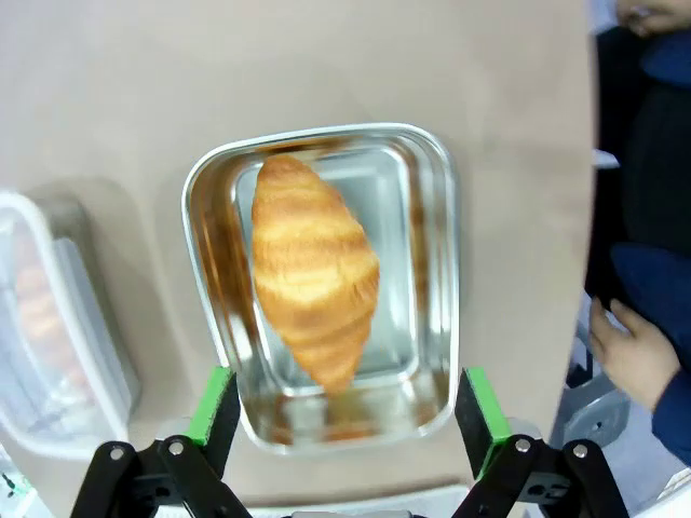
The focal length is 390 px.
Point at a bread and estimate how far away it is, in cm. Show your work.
Pixel: (314, 269)
Edges: (253, 276), (379, 276)
Span in the image = 379 − 253 = 126 px
Actual span ≈ 6.7 cm
Distance from the camera = focal length × actual span ÷ span in the image = 390 × 6.7 ÷ 126 = 20.7 cm
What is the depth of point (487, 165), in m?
0.23
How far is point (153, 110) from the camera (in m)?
0.20
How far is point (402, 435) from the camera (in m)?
0.23
